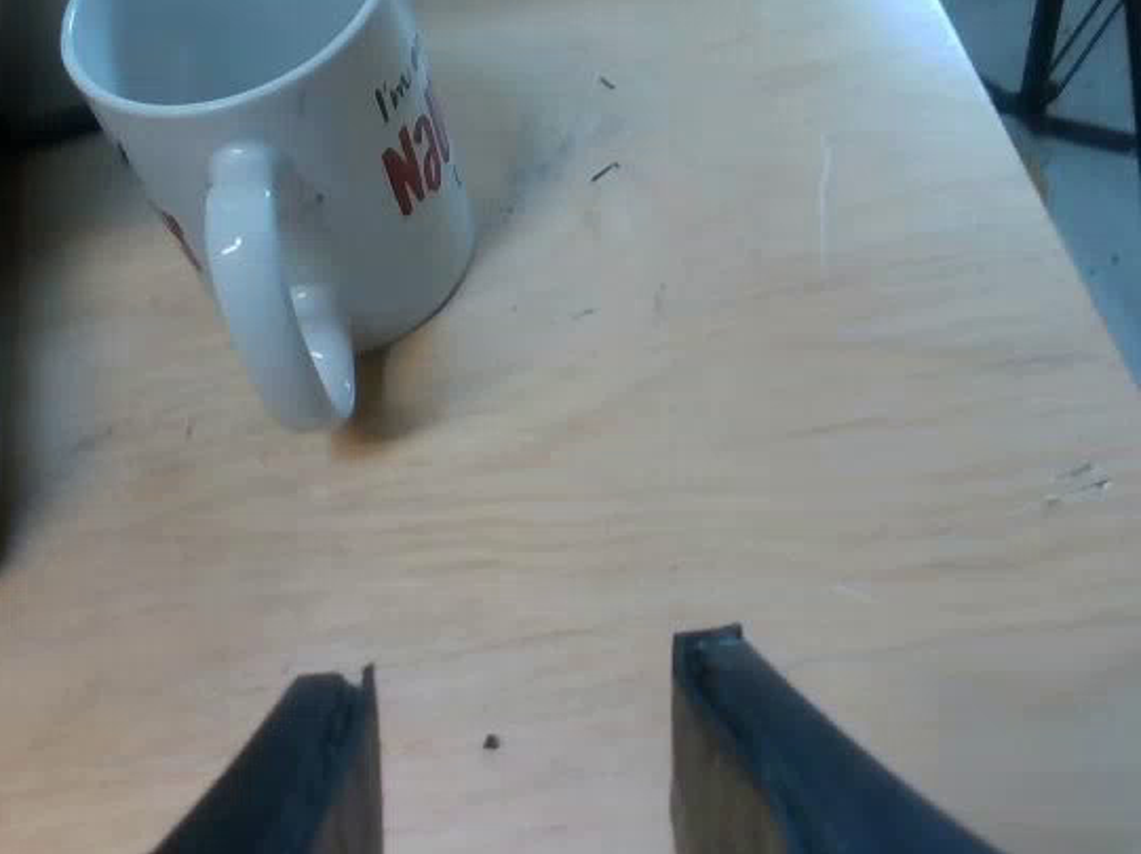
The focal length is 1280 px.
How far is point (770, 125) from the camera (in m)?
0.362
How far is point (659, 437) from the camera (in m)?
0.315
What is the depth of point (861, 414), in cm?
30.7
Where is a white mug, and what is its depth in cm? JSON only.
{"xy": [283, 140], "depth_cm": 28.2}
